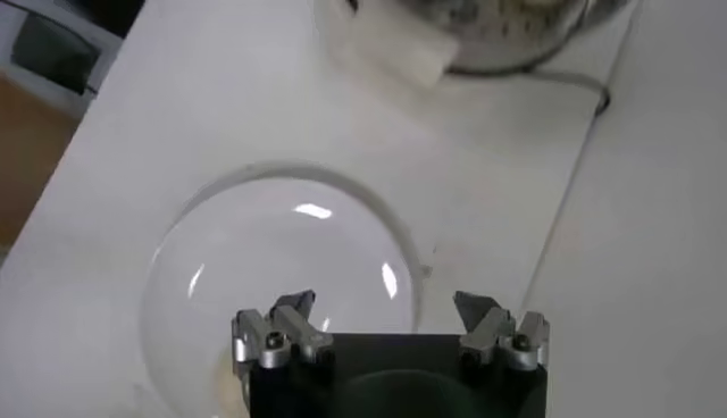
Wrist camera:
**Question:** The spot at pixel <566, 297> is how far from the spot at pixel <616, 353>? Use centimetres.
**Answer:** 11.9 centimeters

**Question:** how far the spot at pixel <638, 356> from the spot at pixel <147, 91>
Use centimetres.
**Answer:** 75.4 centimeters

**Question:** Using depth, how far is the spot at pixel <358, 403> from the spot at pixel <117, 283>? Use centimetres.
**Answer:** 40.6 centimeters

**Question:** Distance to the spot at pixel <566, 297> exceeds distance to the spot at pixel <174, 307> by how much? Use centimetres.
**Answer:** 10.2 centimeters

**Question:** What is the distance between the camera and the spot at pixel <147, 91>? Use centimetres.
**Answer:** 42.9 centimeters

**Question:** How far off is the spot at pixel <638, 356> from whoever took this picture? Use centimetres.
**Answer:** 54.3 centimeters

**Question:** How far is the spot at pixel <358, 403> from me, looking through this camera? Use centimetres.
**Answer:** 12.5 centimeters

